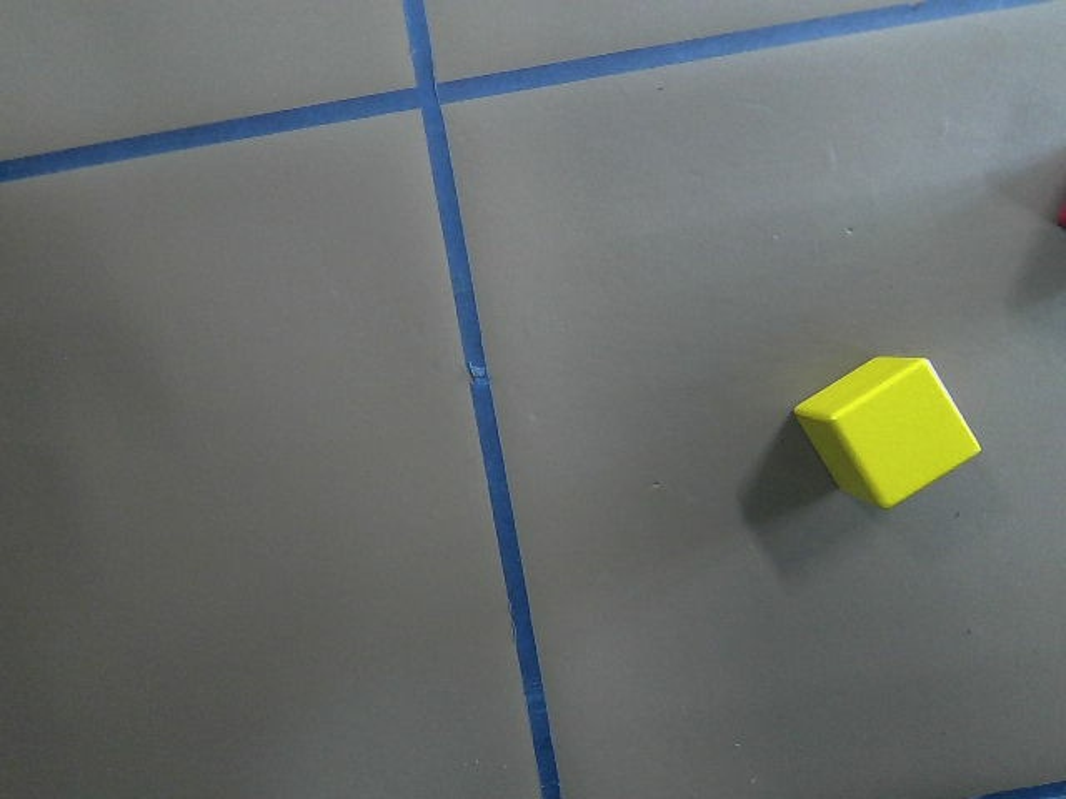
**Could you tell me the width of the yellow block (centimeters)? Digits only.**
5.9

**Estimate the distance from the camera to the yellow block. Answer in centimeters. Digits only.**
33.0

